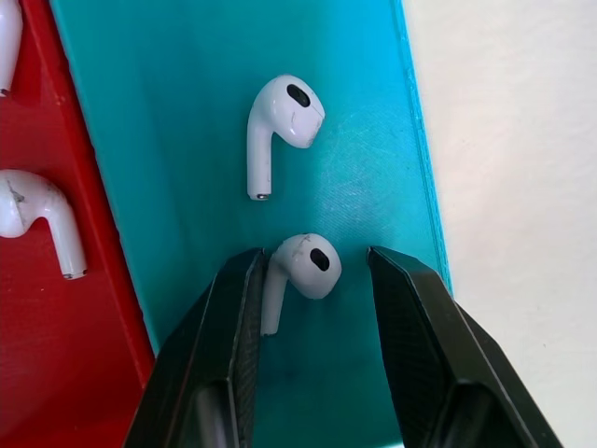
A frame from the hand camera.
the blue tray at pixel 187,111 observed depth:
8.9 centimeters.
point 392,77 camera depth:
9.6 centimeters.
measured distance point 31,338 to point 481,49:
14.8 centimeters.
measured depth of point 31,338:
9.7 centimeters.
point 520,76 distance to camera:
10.4 centimeters.
